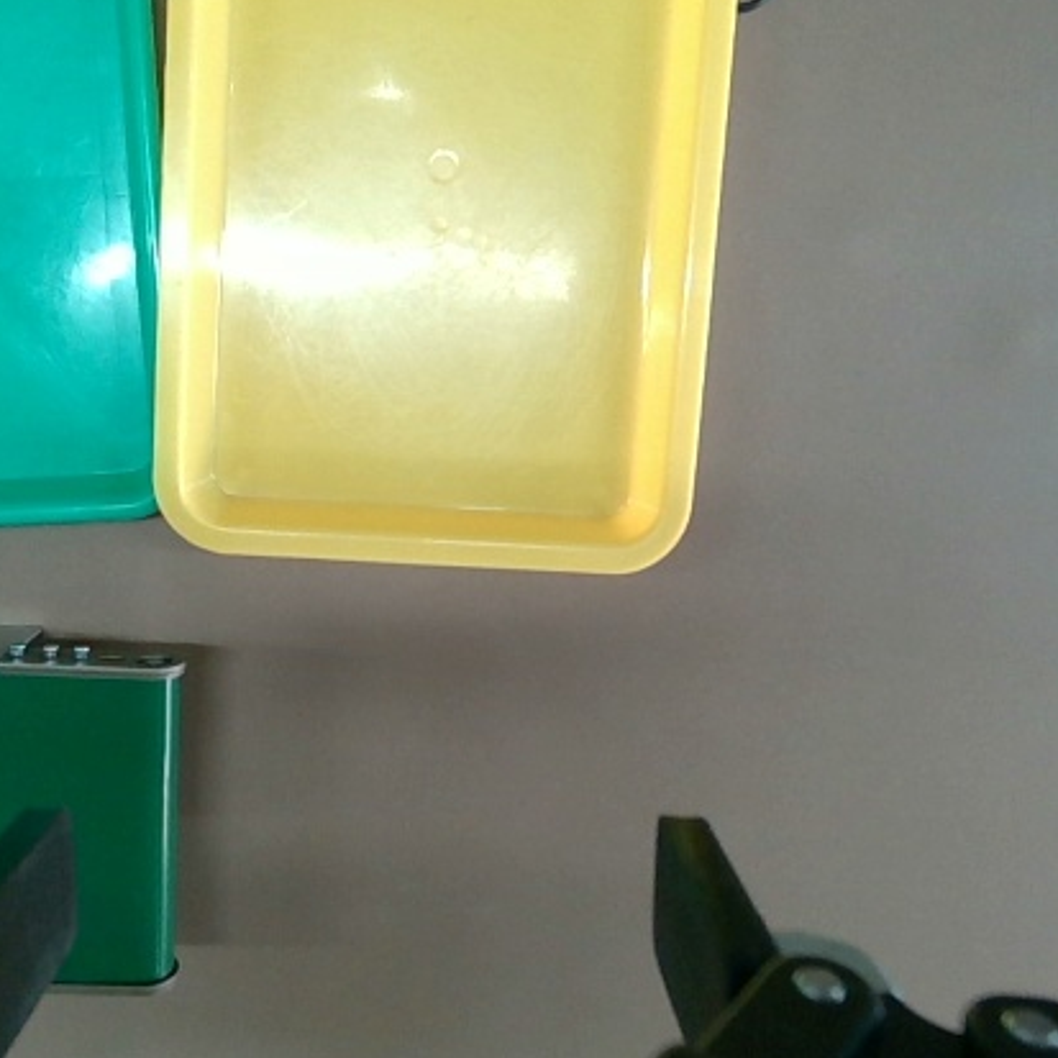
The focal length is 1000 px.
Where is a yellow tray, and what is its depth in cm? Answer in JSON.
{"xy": [447, 70], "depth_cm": 48.9}
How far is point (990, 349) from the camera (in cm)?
52.1
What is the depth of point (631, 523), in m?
0.508
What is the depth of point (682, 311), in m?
0.487
